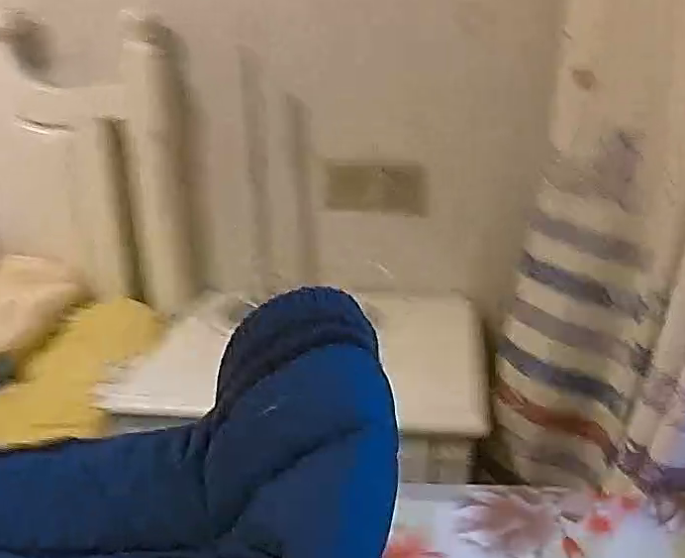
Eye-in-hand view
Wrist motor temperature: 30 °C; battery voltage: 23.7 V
- Which is at a greater distance from the camera, pixel (151, 297) or pixel (394, 30)?
= pixel (151, 297)
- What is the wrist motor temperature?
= 30 °C
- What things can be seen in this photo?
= Bed, nightstand, curtain, wall outlet plate, blue padded object
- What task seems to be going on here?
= Unclear; possibly handling bedding or clothing in a bedroom
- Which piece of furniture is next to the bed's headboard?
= A white nightstand is next to the headboard.
- Depth reading at the white nightstand seen at (408, 367) in centimeters? No need to be exact. Number only.
= 88
- For this image, determine the depth of pixel (473, 543). Measure in centimeters. No need to be exact. Number only.
= 37
